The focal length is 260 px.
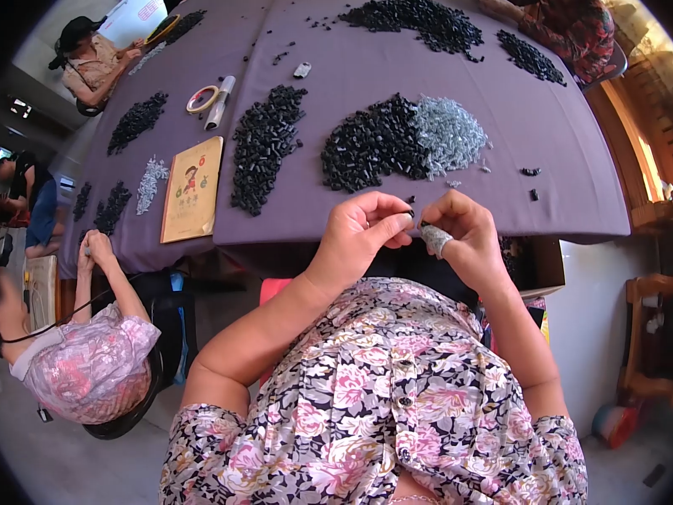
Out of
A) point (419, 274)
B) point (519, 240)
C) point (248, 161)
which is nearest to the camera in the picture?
point (248, 161)

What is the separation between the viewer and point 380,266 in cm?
52.8

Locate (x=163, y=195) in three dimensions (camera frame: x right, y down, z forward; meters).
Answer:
(-0.392, -0.133, 0.480)

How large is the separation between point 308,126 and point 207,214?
245 mm

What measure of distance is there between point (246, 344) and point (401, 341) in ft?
0.575

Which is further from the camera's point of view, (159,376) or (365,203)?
(159,376)

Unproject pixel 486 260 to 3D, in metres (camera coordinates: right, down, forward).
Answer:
(0.152, 0.007, 0.230)

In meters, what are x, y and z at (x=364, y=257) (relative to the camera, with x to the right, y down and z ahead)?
(0.028, 0.005, 0.257)

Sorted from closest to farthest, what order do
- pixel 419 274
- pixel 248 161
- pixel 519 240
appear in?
pixel 248 161
pixel 419 274
pixel 519 240

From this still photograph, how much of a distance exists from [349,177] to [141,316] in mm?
517

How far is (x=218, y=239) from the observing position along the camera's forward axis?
0.413 meters

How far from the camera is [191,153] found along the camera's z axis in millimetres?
475

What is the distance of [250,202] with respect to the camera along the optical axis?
1.339 ft

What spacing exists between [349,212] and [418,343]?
0.153 metres

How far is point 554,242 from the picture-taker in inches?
26.60

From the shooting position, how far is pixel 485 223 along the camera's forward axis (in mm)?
232

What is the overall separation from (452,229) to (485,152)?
0.216m

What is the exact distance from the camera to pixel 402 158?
375mm

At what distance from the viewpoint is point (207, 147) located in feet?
1.535

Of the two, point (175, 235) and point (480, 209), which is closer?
point (480, 209)

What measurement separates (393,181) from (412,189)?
3.3 centimetres

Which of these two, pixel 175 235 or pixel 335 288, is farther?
pixel 175 235

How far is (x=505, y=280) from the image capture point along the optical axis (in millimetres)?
239
